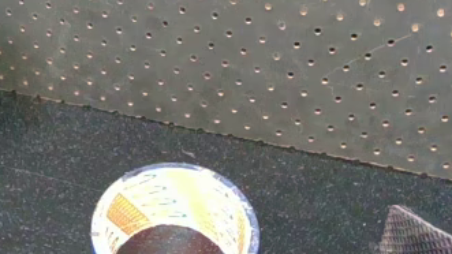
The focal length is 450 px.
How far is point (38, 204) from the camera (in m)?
0.307
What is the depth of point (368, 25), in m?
0.317
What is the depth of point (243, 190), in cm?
32.9
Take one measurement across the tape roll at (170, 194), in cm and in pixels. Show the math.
Real span ~ 8.6 cm
Edges: (92, 241), (258, 241)
Span in pixels = 258 - 92 = 166 px
